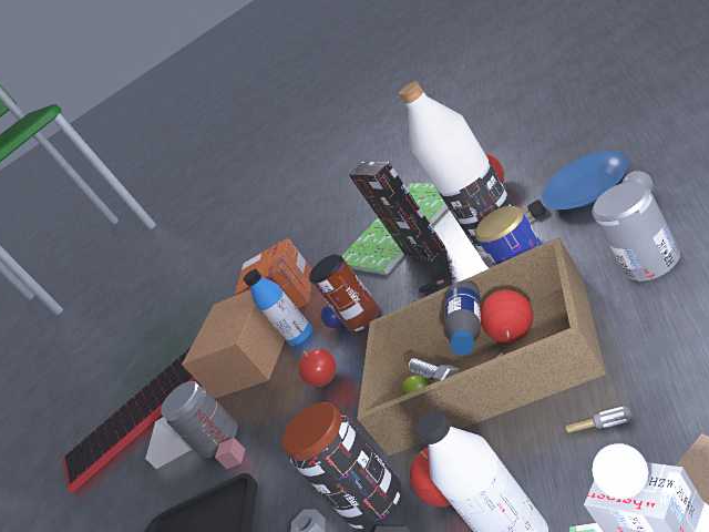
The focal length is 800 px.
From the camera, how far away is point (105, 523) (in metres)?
1.323

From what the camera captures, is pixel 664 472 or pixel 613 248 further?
pixel 613 248

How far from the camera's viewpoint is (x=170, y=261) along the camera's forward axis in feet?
7.139

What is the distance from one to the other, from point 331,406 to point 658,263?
44.3cm

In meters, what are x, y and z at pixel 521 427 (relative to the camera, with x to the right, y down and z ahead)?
(0.198, 0.191, 0.950)

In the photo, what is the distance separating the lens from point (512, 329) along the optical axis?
3.402ft

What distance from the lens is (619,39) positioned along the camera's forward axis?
1.621 metres

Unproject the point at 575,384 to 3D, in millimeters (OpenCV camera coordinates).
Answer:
(262, 140, 949)

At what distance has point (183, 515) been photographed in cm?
120.6

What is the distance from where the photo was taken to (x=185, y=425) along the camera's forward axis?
1248 mm

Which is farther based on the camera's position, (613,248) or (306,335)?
(306,335)

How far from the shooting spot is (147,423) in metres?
1.498

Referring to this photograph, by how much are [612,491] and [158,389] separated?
113.0 cm

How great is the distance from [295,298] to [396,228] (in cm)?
25.7

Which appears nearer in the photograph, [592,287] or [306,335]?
[592,287]

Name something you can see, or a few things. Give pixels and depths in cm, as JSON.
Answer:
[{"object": "can", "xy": [345, 293], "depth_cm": 128.6}, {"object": "bolt", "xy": [432, 370], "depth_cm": 104.4}, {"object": "jar", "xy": [341, 464], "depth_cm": 91.4}, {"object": "screwdriver", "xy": [604, 419], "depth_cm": 86.5}]

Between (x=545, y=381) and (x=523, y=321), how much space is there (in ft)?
0.352

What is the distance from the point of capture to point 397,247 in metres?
1.453
